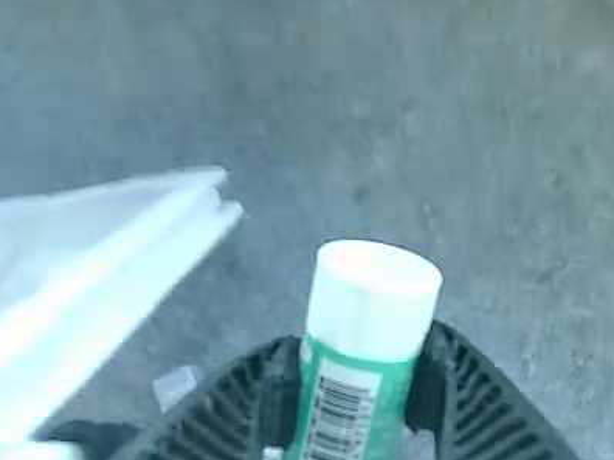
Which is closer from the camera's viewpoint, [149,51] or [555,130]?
[555,130]

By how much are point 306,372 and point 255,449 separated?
0.078 ft

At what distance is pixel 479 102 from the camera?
0.296 m

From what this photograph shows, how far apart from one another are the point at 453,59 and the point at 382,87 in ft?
0.112

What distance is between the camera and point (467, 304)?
275 millimetres

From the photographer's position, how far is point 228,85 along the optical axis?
1.084 ft

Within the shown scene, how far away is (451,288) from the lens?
0.915 feet

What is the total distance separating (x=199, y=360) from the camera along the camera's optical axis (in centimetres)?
30.0

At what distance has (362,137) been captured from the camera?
12.07 inches

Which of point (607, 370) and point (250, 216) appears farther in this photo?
point (250, 216)

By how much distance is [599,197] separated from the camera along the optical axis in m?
0.272

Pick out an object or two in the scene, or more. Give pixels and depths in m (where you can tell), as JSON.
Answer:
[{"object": "pouch", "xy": [45, 296]}, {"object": "green glue stick", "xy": [346, 391], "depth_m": 0.120}]

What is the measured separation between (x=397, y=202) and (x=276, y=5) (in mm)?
116

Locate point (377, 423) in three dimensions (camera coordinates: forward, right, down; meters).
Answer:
(0.121, 0.012, 0.034)

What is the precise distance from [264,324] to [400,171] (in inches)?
3.42

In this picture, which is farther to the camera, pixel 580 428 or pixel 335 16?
pixel 335 16

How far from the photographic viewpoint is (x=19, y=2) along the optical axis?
0.373 m

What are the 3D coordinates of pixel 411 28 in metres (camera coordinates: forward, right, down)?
(0.314, 0.047, -0.092)
